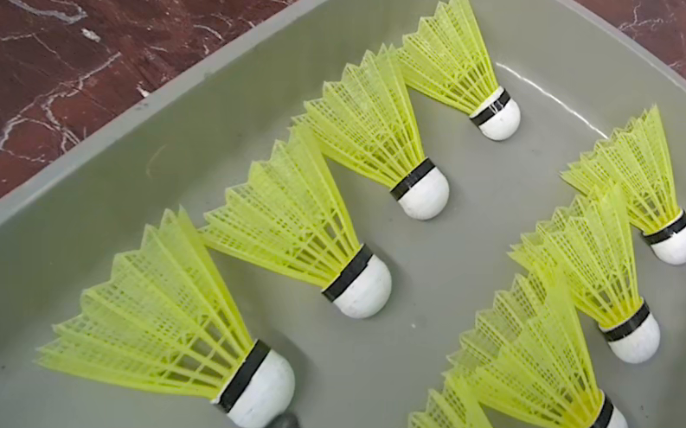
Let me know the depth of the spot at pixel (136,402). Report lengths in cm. 26.6 cm
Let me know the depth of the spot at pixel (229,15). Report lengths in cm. 36.7 cm
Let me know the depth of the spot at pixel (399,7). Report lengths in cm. 33.8 cm
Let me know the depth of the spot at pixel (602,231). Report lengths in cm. 25.3 cm
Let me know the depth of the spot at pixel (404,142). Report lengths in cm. 29.2 cm
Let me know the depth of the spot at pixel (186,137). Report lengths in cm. 27.6 cm
